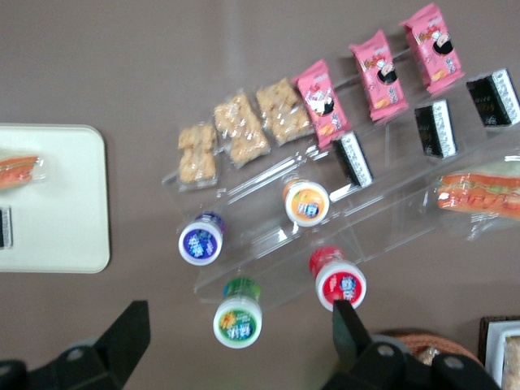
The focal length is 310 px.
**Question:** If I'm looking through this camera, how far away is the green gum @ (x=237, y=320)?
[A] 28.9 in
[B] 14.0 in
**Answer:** [B] 14.0 in

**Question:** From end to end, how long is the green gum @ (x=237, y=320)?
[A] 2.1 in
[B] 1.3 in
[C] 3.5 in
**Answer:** [C] 3.5 in

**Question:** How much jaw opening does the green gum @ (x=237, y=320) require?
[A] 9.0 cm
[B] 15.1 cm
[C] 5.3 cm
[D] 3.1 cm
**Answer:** [C] 5.3 cm

